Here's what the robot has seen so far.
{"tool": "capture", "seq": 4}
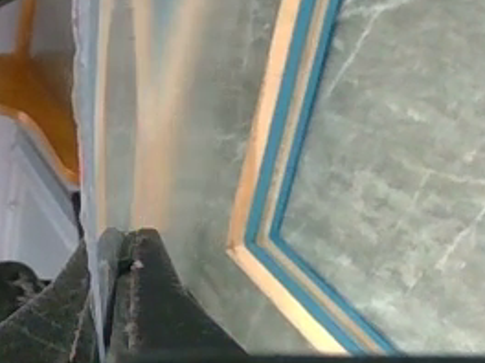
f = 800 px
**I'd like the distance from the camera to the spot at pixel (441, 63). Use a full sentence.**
From the lens, the spot at pixel (441, 63) is about 36.1 centimeters away.

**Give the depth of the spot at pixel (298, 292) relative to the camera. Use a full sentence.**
The spot at pixel (298, 292) appears at a camera distance of 44.5 centimeters.

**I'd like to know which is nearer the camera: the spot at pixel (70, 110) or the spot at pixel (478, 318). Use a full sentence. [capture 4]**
For the spot at pixel (70, 110) versus the spot at pixel (478, 318), closer to the camera is the spot at pixel (478, 318).

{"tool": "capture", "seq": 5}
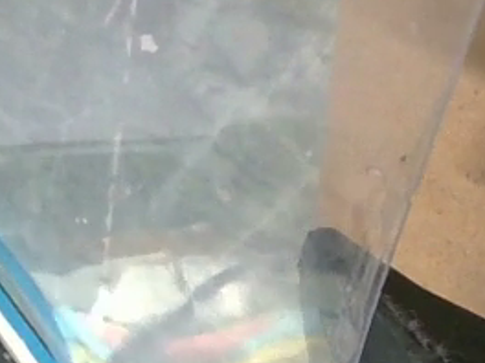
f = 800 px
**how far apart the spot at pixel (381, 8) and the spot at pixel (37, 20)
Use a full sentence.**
The spot at pixel (37, 20) lies at a distance from the spot at pixel (381, 8) of about 16.2 centimeters.

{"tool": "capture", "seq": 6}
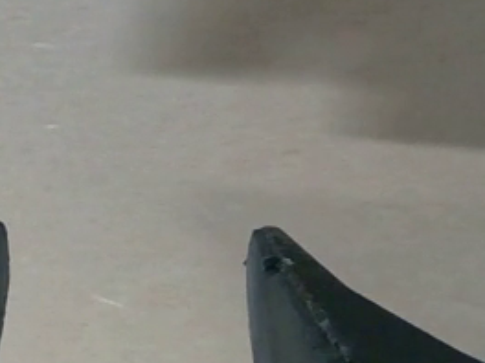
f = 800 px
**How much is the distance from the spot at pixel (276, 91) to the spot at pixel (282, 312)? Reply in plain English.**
Straight-line distance, the spot at pixel (276, 91) to the spot at pixel (282, 312): 7.8 centimeters.

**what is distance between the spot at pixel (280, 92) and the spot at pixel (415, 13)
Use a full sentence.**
The Euclidean distance from the spot at pixel (280, 92) to the spot at pixel (415, 13) measures 3.4 centimeters.

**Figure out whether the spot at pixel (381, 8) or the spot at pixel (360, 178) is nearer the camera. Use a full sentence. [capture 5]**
In the comparison between the spot at pixel (360, 178) and the spot at pixel (381, 8), the closer to the camera is the spot at pixel (381, 8).

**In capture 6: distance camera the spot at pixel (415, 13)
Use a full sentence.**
The spot at pixel (415, 13) has a depth from the camera of 16.1 centimeters.

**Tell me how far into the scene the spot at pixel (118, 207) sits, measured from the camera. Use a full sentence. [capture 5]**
The distance from the camera to the spot at pixel (118, 207) comes out to 28.9 centimeters.

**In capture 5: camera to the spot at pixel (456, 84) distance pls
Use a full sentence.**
The depth at the spot at pixel (456, 84) is 15.9 centimeters.

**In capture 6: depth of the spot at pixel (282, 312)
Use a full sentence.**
The spot at pixel (282, 312) appears at a camera distance of 10.9 centimeters.

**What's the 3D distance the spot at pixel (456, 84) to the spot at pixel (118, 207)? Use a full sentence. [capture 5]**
The Euclidean distance from the spot at pixel (456, 84) to the spot at pixel (118, 207) measures 15.9 centimeters.

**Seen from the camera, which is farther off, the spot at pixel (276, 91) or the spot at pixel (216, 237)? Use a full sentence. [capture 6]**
Of the spot at pixel (276, 91) and the spot at pixel (216, 237), the one with the larger depth is the spot at pixel (216, 237).

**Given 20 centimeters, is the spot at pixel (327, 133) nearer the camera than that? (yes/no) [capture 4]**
No.

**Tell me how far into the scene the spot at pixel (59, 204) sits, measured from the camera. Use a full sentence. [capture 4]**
The camera sees the spot at pixel (59, 204) at a depth of 71.8 centimeters.

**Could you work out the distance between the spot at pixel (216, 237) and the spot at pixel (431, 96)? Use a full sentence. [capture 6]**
The straight-line distance between the spot at pixel (216, 237) and the spot at pixel (431, 96) is 6.6 centimeters.

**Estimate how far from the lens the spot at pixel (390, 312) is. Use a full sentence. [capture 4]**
Along the camera's viewing axis, the spot at pixel (390, 312) is 40.5 centimeters out.

